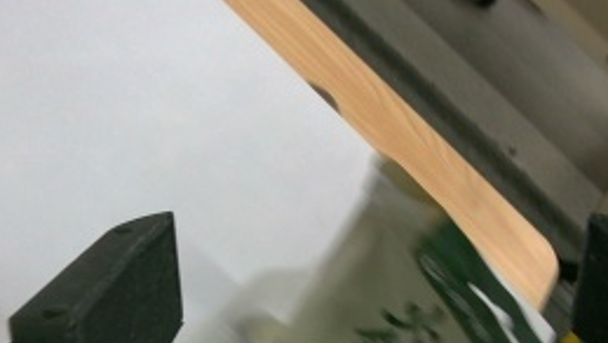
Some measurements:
how far is pixel (433, 106) from pixel (132, 59) in real life
In millimetres, please. Answer: 1160
What distance separates pixel (390, 212) from the camera (millimetres)? Answer: 189
Pixel (416, 238) is how far from the camera (millimetres)? Answer: 183
Quick one: pixel (433, 106) or pixel (132, 59), which is farther out from the camera? Answer: pixel (433, 106)
What distance is pixel (353, 172) from the camera at (millimetres)? Answer: 370
If I drew a straight line from pixel (508, 170) to pixel (353, 172), how long would it be (millimetres)? Answer: 1149
So how far away from us is pixel (508, 170) in this picture (millimetres)? Answer: 1388
Give me the range from the camera to pixel (599, 76). In millimetres, please. Answer: 1842
